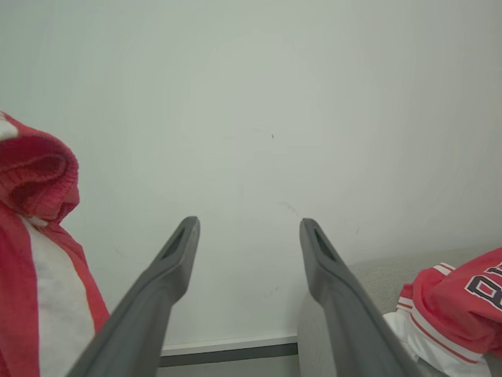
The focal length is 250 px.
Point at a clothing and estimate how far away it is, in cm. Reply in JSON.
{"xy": [501, 305], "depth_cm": 21.0}
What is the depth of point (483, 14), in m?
0.47
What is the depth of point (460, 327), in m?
0.23
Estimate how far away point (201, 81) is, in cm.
52.6
